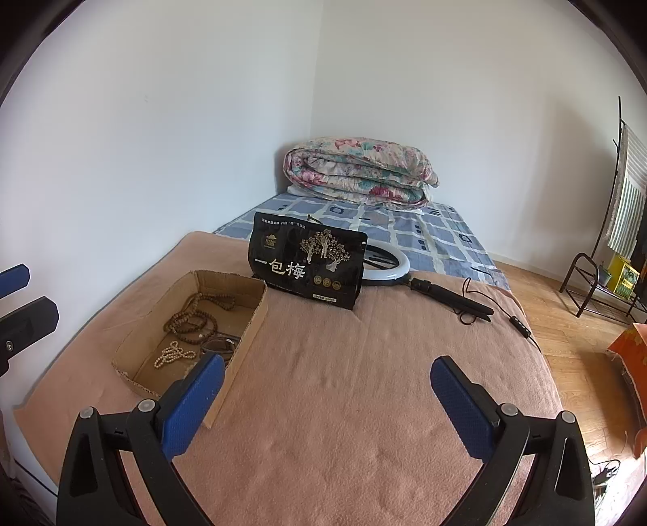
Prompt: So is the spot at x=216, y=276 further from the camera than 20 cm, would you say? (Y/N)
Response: Y

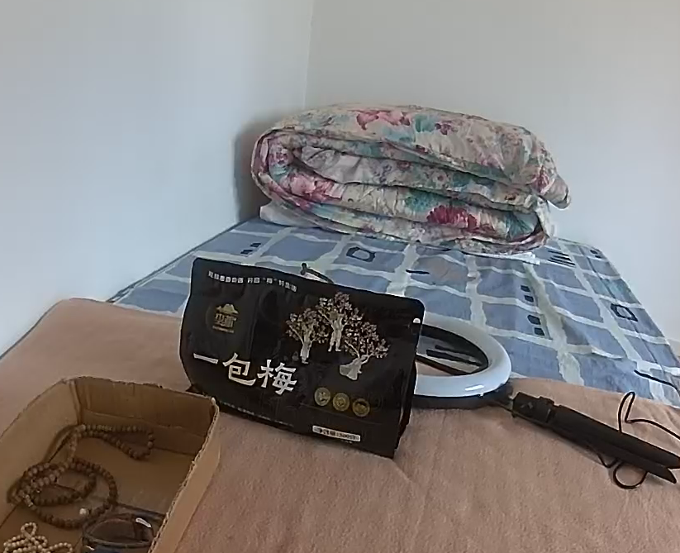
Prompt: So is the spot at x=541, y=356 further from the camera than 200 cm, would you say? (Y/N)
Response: N

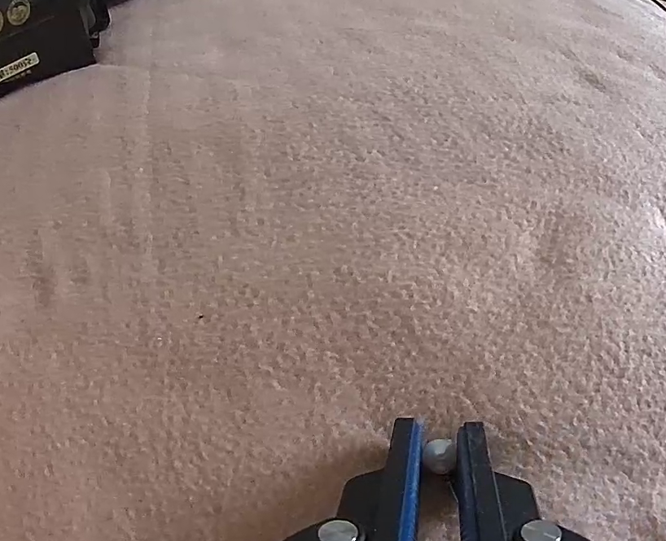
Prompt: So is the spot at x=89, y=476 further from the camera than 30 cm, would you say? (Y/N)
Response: N

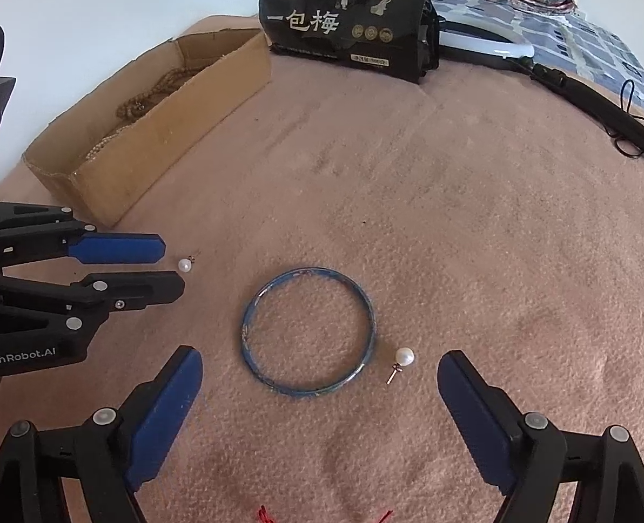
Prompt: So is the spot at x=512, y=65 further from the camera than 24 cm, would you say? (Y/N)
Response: Y

